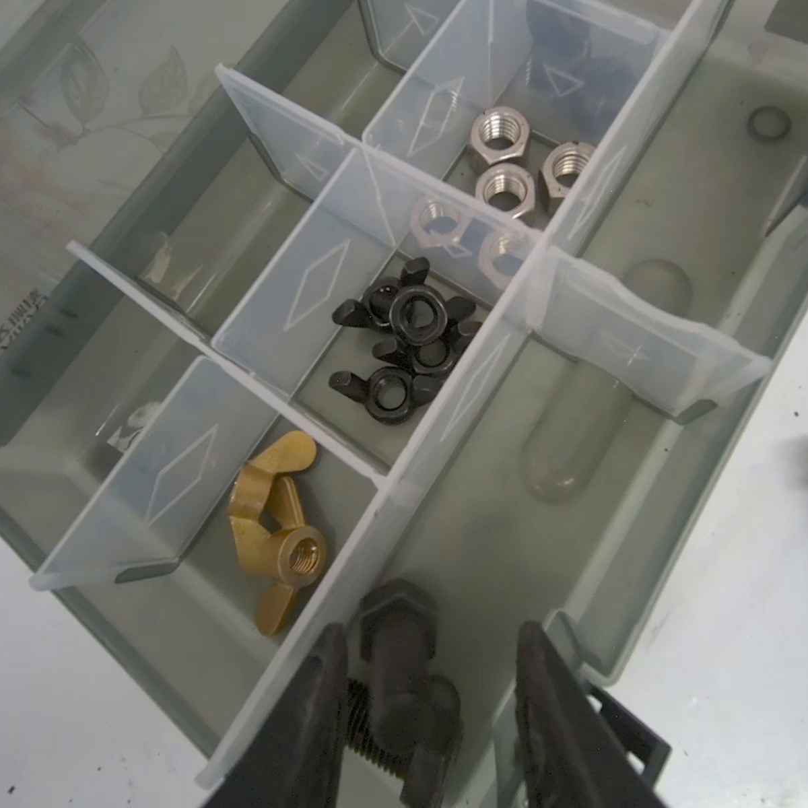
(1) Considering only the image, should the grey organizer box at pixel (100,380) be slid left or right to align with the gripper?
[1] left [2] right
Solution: [2]
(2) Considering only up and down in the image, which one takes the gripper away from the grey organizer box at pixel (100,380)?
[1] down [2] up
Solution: [1]
